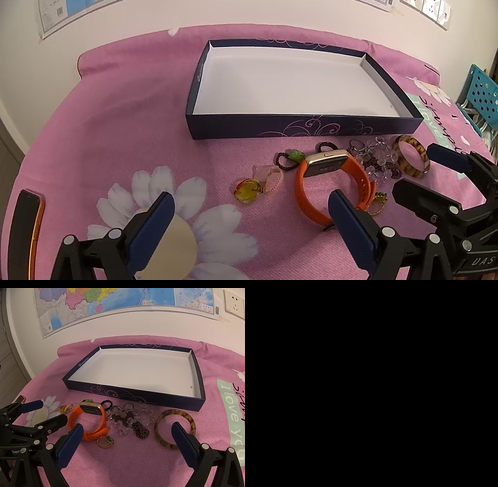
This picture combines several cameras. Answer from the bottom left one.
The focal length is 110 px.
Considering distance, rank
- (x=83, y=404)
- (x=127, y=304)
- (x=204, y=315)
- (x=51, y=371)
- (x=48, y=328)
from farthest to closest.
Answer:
(x=48, y=328)
(x=51, y=371)
(x=127, y=304)
(x=204, y=315)
(x=83, y=404)

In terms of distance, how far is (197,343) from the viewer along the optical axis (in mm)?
278

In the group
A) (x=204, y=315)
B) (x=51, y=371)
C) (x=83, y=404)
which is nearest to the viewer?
(x=83, y=404)

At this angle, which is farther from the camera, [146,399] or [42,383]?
[42,383]

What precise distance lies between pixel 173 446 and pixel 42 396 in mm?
338

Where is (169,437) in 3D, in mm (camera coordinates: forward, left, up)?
(128, -64, -68)

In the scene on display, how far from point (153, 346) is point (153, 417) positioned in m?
0.215

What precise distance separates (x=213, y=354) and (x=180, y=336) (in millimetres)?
131

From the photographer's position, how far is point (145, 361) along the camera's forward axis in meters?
0.278

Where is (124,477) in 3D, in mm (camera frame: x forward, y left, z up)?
(97, -1, -107)

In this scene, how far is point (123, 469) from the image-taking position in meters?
0.106

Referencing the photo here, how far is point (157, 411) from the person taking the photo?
0.164 meters

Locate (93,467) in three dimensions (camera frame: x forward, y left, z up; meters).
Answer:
(0.110, 0.039, -0.104)

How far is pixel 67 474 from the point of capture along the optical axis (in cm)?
10.2

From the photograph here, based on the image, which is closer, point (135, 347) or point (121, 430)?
point (121, 430)

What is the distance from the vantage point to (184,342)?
0.294 m

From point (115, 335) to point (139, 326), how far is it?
10.7 centimetres

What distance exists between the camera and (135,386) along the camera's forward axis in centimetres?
21.7

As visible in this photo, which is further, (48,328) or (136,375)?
(48,328)

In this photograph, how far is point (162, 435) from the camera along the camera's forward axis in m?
0.133

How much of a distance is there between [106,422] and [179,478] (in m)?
0.130

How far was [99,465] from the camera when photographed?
11.3cm

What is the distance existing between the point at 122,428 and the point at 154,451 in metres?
0.059
